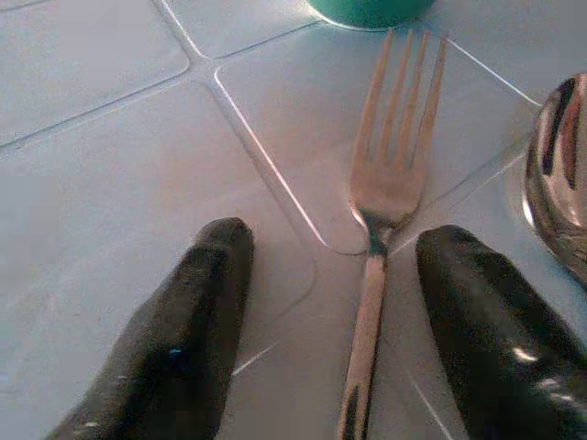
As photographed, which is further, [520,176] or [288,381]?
[520,176]

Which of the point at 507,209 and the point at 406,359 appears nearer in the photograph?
the point at 406,359

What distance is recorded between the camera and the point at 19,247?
102 millimetres

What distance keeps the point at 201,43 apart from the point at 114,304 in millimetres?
113

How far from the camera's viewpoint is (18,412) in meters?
0.083

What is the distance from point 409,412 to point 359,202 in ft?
0.187

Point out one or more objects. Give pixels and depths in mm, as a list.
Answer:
- fork (385,221): 108 mm

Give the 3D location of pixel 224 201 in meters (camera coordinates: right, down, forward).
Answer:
(-0.021, -0.004, 0.112)

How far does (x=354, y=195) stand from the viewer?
11.4 centimetres

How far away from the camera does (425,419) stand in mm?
82

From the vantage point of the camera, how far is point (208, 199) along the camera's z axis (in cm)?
11.2

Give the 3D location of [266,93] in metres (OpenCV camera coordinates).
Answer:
(-0.011, -0.045, 0.138)

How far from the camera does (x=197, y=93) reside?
13.8cm

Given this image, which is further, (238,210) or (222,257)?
(238,210)

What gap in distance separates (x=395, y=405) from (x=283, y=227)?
0.177ft

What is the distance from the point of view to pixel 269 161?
12.0 cm

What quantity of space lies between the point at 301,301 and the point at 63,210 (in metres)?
0.075

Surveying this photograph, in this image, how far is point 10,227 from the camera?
10.5 centimetres
